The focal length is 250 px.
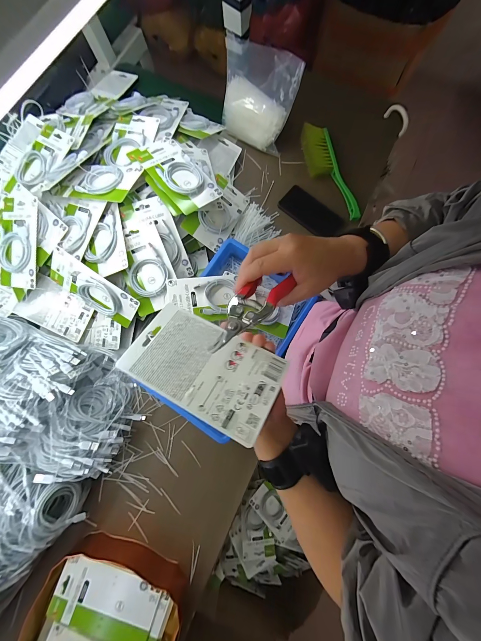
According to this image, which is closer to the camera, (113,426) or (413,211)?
(413,211)

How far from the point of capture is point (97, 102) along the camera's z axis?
0.637 m

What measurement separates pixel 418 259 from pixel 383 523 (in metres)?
0.225

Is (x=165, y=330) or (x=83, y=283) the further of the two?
(x=83, y=283)

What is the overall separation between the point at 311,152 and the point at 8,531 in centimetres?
100.1

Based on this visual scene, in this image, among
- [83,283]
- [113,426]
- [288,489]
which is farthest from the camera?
[113,426]

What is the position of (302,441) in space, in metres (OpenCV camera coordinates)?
(0.066, 0.123, 0.263)

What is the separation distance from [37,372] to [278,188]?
65.8 centimetres

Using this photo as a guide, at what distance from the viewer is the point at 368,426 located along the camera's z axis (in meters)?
0.209

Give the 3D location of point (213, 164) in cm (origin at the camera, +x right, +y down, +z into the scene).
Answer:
(-6.4, -40.4, 61.2)

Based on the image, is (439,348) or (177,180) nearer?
(439,348)

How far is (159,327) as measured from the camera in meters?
0.322

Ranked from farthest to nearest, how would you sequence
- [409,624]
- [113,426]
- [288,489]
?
[113,426], [288,489], [409,624]

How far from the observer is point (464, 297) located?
0.621 feet

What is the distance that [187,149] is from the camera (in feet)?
1.918

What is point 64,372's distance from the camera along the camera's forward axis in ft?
1.593

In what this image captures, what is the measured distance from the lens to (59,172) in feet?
1.659

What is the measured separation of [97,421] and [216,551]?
1.162ft

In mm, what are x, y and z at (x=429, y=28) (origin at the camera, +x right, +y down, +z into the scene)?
(855, -1324, 976)

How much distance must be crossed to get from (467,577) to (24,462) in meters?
0.635

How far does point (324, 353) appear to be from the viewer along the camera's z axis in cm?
33.2

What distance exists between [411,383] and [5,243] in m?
0.721

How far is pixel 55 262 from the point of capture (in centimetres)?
50.5
